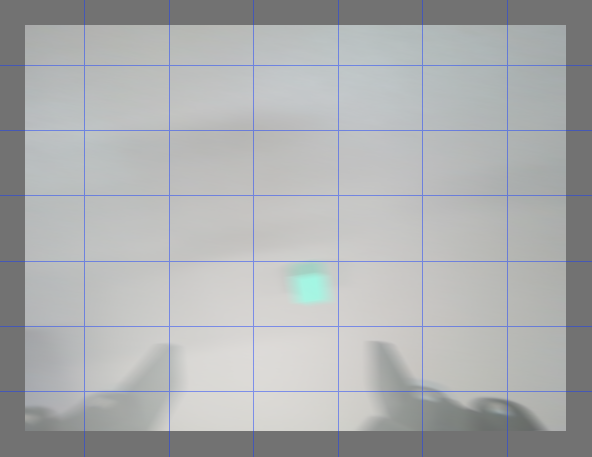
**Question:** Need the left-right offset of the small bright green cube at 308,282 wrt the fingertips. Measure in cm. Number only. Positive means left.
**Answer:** -2.5

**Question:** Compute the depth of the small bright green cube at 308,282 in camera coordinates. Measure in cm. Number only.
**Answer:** 36.1

